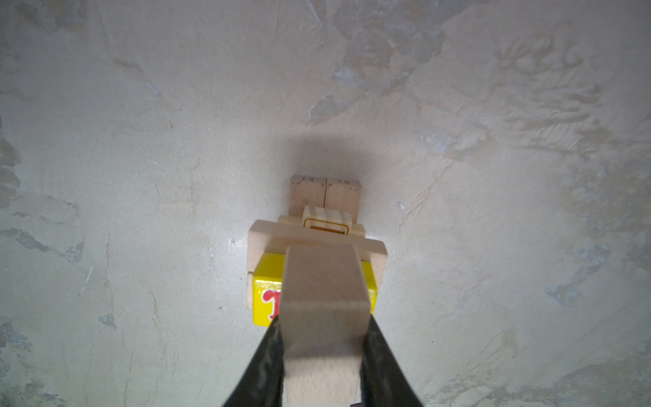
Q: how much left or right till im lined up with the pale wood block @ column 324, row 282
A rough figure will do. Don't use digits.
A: right by two millimetres
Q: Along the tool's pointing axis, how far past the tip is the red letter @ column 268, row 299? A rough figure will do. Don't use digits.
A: seventeen millimetres
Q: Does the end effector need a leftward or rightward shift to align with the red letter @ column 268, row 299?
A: left
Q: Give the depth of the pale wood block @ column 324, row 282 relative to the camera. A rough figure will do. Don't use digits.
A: eighty-two millimetres
